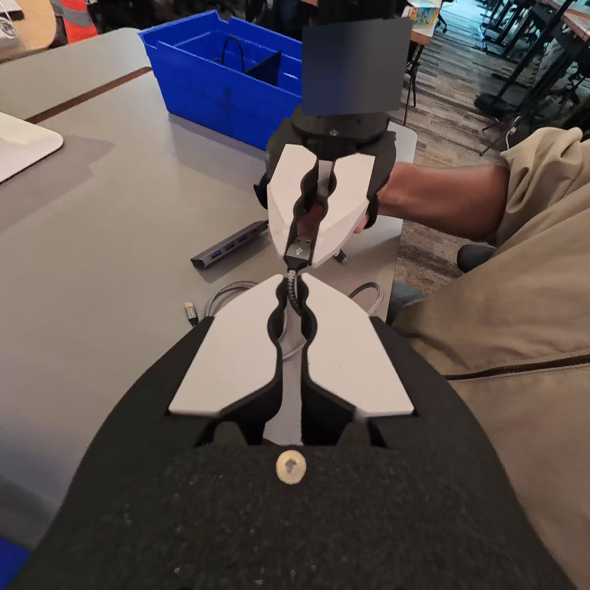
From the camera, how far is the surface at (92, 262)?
0.276 m
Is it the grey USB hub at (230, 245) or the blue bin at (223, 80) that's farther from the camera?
The blue bin
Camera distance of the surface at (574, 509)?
0.178 m
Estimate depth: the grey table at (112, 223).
0.307 m
